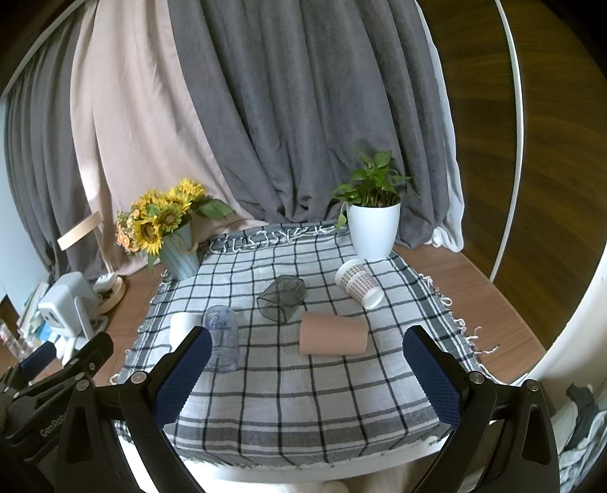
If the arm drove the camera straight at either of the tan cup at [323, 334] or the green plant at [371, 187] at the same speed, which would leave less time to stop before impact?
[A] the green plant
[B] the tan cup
B
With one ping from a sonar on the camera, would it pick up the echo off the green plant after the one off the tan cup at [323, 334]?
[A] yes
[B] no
A
